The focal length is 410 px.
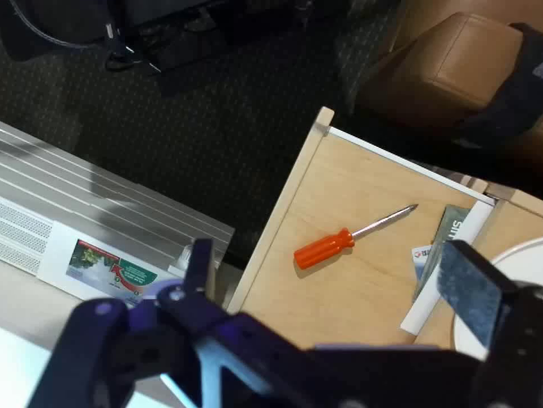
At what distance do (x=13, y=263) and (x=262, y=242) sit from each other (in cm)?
51.1

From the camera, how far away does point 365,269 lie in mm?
628

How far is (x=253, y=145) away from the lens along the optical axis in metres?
1.337

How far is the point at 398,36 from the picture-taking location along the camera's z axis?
35.82 inches

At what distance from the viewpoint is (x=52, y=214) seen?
791mm

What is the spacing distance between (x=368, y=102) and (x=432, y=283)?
1.957 ft

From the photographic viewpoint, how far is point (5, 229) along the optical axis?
2.540 ft

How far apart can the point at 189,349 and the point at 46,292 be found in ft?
2.556

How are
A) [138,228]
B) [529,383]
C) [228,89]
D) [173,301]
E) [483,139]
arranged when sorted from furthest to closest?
[228,89]
[138,228]
[483,139]
[173,301]
[529,383]

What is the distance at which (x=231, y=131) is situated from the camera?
4.372ft

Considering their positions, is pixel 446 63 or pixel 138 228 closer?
pixel 446 63

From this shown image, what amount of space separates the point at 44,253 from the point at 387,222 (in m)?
0.627

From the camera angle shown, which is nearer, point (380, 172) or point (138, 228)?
point (380, 172)

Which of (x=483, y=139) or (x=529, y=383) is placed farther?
(x=483, y=139)

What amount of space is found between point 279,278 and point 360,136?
78.3 cm

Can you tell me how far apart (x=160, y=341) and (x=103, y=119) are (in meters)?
1.387

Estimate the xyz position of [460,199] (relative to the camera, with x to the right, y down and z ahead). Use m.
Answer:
(0.268, -0.006, 0.603)

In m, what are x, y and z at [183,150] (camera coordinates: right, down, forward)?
(-0.290, -0.176, 1.355)

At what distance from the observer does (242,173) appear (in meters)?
1.354

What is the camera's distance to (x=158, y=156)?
1.364 meters

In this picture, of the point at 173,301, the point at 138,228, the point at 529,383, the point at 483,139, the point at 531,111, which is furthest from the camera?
the point at 138,228

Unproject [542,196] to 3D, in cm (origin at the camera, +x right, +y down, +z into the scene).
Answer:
(48.2, -1.4, 76.2)

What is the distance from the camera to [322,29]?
1254 mm
